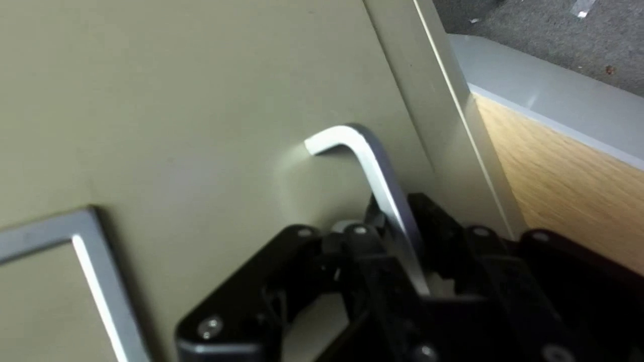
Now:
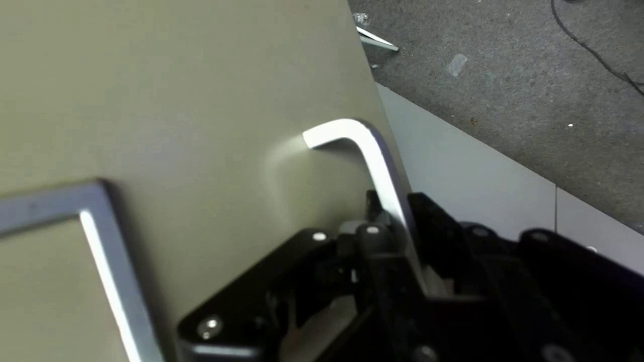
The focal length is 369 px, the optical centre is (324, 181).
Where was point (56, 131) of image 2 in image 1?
out of view
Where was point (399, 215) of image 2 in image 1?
moved
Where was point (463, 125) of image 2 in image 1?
[594, 77]
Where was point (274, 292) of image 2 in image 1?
on the gripper
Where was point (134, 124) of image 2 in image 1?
out of view
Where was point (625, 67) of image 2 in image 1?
out of view
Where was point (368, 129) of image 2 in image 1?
moved
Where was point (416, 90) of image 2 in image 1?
[529, 42]
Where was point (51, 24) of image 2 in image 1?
out of view
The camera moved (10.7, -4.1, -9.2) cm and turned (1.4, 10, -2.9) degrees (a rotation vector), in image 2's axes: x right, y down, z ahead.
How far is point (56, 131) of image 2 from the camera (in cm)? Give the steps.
Same point in image 1: out of view, so can't triangulate
Depth by eye ~ 11.7 cm
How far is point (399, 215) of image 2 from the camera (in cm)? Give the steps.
Same point in image 1: it moved, so can't triangulate
Depth by eye ~ 15.0 cm
